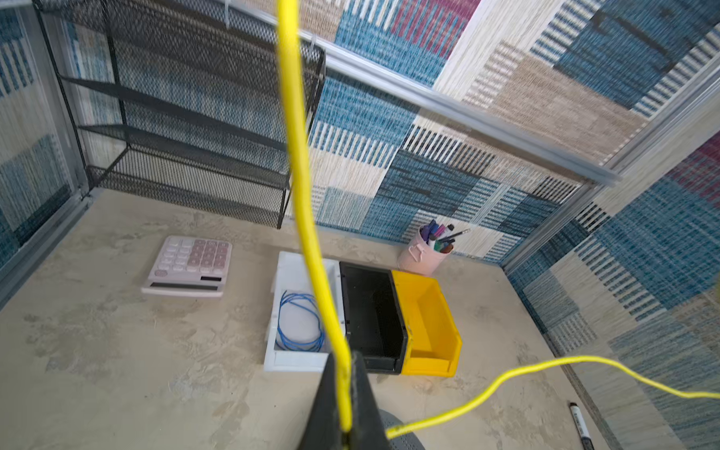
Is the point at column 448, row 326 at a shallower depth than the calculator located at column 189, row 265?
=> no
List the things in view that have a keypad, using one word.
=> Calculator
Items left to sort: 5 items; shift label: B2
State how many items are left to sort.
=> There are 5 items left to sort.
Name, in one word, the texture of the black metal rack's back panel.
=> Mesh
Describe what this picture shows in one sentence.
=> A robot's gripper with yellow cables hangs over a desk-like surface holding a pink calculator, white, black and yellow bins, a pink cup of pens and a black mesh rack, with patterned fabric behind.
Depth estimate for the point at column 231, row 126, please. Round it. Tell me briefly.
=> About 20 inches from the camera.
